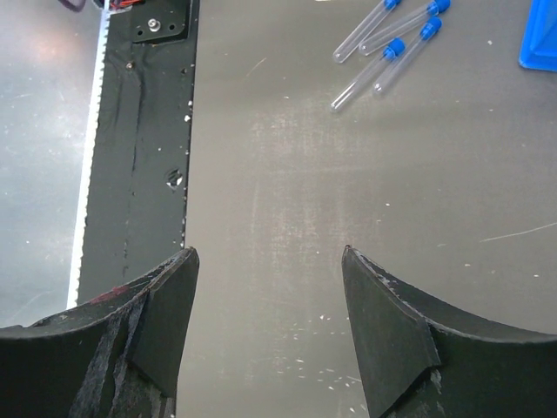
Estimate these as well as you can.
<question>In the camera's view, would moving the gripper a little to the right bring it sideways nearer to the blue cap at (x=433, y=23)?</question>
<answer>Yes.</answer>
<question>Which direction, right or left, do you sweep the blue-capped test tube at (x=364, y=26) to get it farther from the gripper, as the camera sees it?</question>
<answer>Right.</answer>
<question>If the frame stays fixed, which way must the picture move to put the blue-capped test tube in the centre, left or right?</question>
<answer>Left.</answer>
